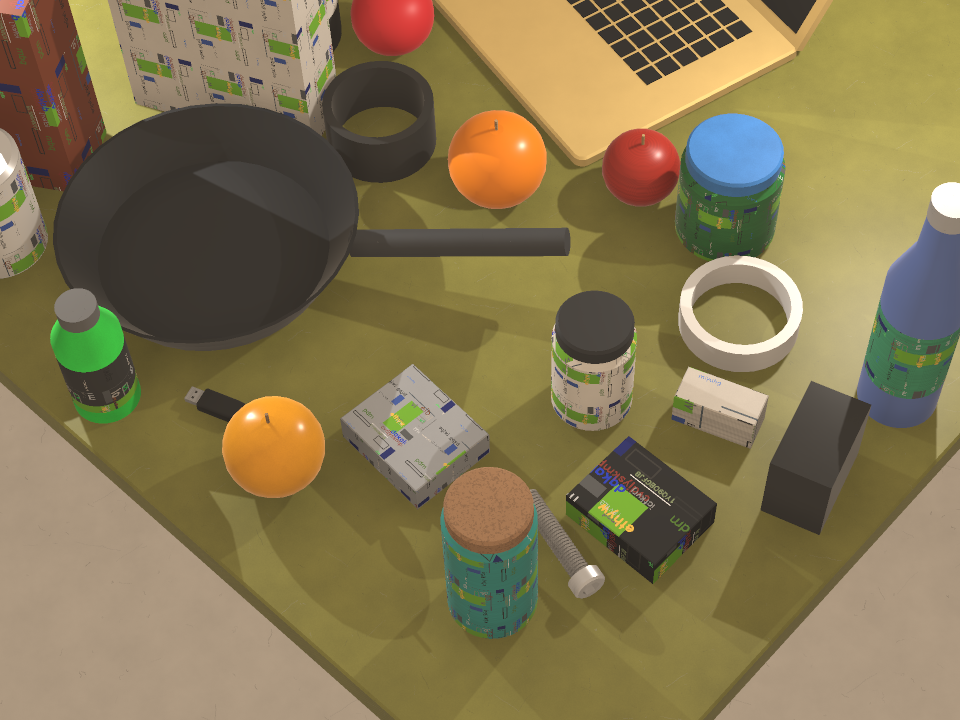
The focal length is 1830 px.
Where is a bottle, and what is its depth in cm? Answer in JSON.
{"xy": [94, 358], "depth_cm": 131.9}
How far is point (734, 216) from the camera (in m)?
1.398
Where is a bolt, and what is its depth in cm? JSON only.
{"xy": [567, 552], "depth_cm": 129.2}
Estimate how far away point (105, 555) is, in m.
2.096
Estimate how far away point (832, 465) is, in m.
1.272
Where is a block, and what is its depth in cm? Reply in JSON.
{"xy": [815, 457], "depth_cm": 127.6}
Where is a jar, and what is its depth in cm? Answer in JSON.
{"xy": [490, 552], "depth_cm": 117.2}
